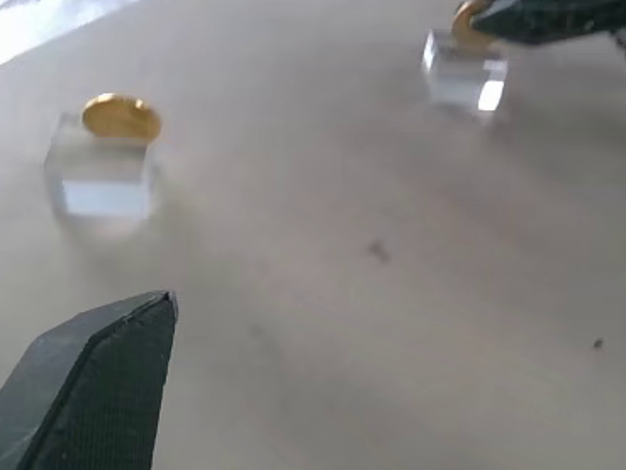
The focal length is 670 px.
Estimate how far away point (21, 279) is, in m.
0.192
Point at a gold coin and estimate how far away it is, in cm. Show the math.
Location: (109, 116)
Edge pixels: (84, 112), (160, 120)
Size in the image = √((160 − 84)² + (120 − 112)²) = 76 px
Real size ≈ 2.5 cm
Distance from the camera = focal length × real size ÷ size in the image = 670 × 2.5 ÷ 76 = 22.0 cm
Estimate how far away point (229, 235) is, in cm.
21.1
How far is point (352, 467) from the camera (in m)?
0.157
